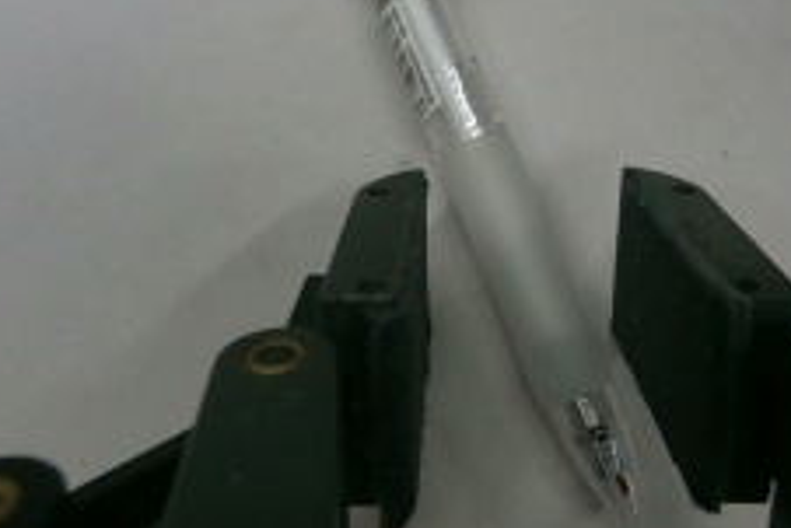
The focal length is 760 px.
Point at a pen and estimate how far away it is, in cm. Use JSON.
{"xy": [456, 103], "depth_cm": 11.6}
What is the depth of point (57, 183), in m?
0.12
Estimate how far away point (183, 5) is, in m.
0.13
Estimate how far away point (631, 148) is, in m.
0.12
